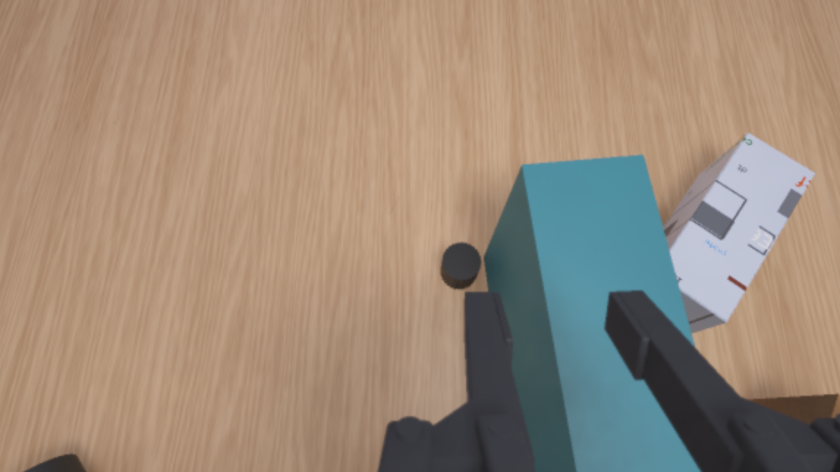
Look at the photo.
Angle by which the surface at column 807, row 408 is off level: 90°
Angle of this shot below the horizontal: 71°
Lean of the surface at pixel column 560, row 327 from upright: 90°
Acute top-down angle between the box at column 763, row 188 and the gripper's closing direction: 51°
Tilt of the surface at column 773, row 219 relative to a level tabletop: 0°
